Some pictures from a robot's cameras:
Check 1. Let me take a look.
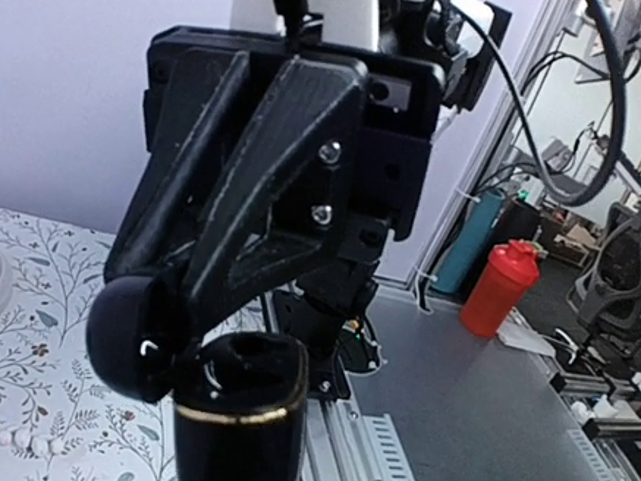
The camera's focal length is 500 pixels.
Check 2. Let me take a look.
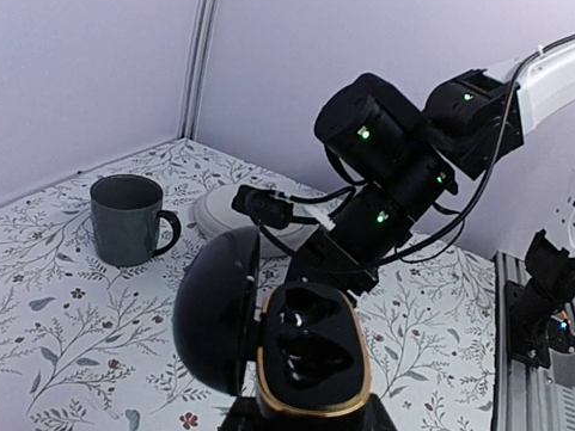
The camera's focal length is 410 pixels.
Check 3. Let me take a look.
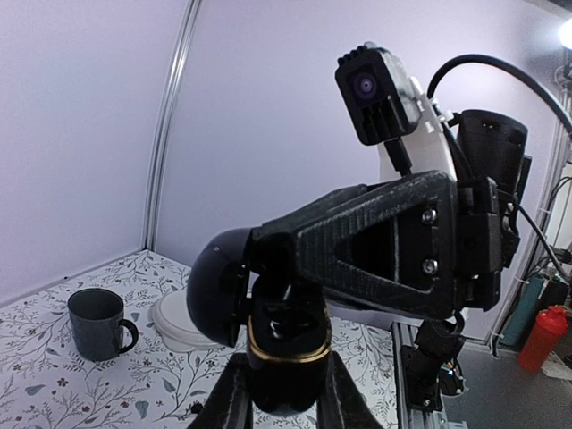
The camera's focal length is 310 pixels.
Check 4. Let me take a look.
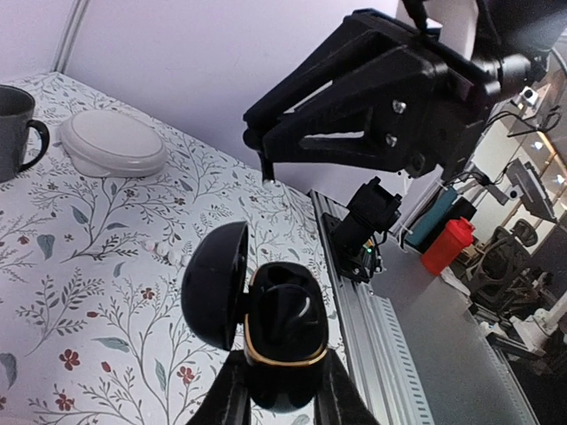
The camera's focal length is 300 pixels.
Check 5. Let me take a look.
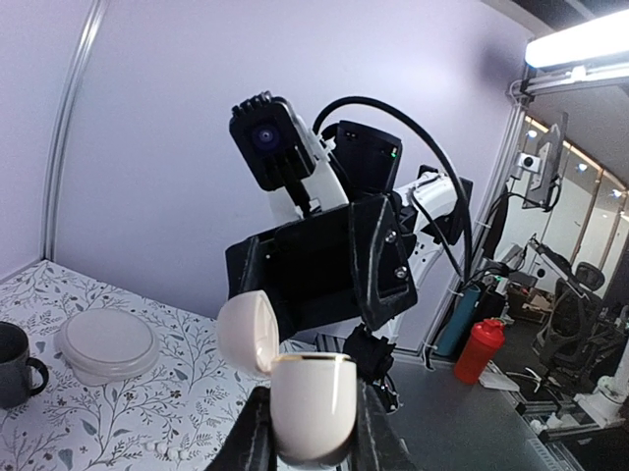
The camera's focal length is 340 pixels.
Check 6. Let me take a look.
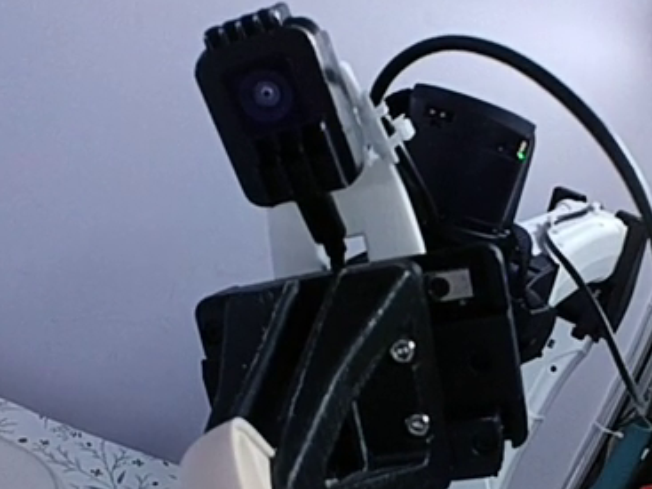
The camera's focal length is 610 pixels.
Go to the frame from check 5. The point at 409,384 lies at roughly 67.7 centimetres from the camera.
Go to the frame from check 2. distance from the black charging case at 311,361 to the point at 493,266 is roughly 70.2 centimetres
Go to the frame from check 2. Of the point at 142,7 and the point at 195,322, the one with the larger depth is the point at 142,7.
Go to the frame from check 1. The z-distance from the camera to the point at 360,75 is 13.5 centimetres.
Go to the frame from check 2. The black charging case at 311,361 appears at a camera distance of 7.9 centimetres.
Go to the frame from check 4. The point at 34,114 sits 37.0 centimetres from the camera.
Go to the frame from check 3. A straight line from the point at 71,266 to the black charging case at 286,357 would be 72.9 centimetres long.
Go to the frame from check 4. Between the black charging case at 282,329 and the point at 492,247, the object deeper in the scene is the point at 492,247.
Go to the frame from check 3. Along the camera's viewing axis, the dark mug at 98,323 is 35.4 centimetres out.
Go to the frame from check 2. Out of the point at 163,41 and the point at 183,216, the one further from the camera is the point at 163,41.
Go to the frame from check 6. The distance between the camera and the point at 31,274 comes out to 70.4 centimetres.
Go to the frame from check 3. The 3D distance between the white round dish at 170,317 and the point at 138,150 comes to 46.1 centimetres.
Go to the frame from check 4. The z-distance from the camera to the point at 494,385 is 43.3 centimetres.
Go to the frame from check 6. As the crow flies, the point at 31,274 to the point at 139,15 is 34.2 centimetres.
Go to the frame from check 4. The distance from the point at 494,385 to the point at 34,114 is 98.9 centimetres.
